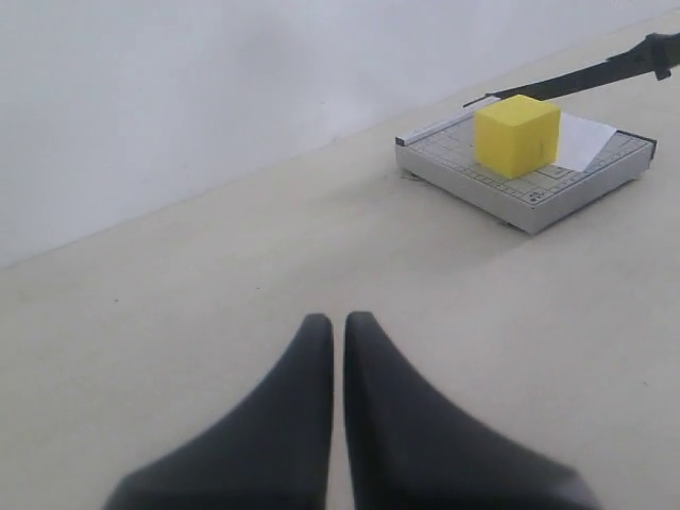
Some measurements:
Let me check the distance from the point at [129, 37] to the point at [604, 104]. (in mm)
629 mm
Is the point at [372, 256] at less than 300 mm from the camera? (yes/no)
no
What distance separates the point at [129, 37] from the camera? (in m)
0.589 m
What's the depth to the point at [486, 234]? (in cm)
52.7 cm
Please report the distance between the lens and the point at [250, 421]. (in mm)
70 mm
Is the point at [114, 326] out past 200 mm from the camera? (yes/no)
yes
